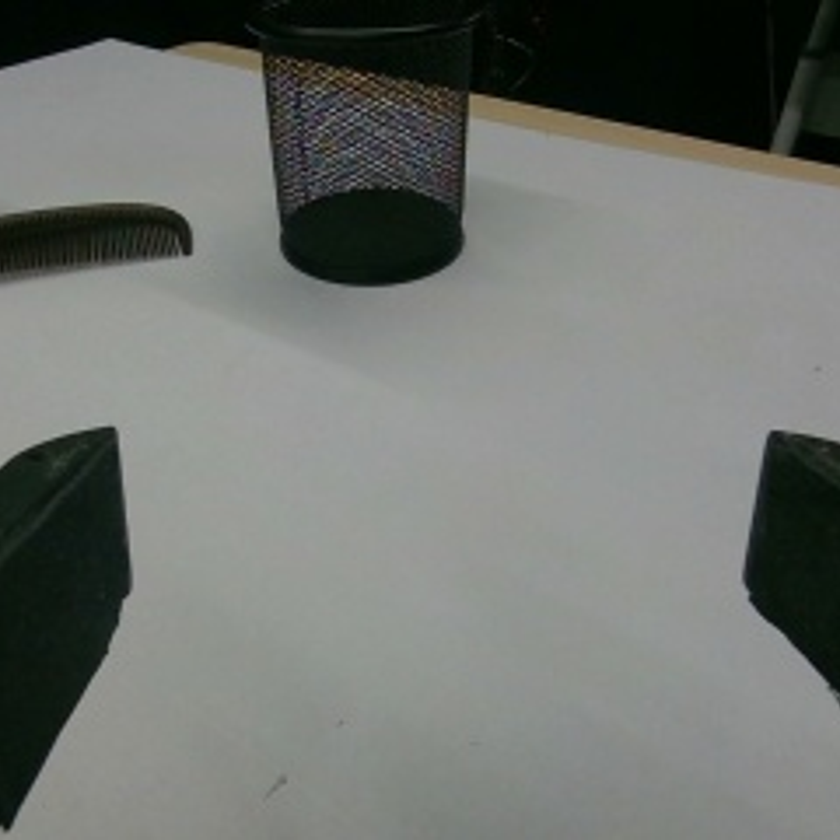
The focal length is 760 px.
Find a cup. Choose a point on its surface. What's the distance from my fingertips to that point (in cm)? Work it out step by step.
Where the fingertips would meet: pixel (429, 463), depth ≈ 11.2 cm
Cup: pixel (369, 61), depth ≈ 26.0 cm
Forward = object depth − fingertip depth = 26.0 − 11.2 = 14.8 cm
Right of the fingertips ≈ -0.9 cm
Down from the fingertips ≈ -12.9 cm
Total distance = √(forward² + right² + down²) = √(14.8² + (-0.9)² + (-12.9)²) = 19.7 cm
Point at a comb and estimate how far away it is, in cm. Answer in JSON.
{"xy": [89, 236], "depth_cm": 34.4}
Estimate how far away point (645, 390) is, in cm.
26.0
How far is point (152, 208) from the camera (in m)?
0.357
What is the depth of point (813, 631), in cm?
8.8
